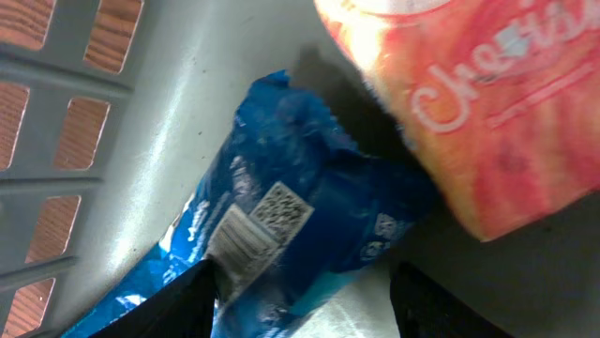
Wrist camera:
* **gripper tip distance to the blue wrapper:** 0.03 metres.
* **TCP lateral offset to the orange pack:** Right by 0.04 metres.
